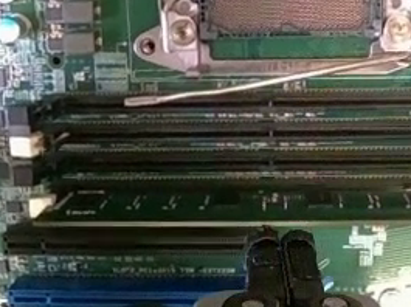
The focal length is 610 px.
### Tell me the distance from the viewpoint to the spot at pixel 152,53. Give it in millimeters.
202 mm

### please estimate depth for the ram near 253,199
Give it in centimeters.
20.1 cm

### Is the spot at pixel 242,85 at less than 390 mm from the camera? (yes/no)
yes

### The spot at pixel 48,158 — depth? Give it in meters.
0.206 m

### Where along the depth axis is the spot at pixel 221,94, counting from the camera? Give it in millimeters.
201 mm

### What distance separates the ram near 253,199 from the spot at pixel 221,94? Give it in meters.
0.036 m

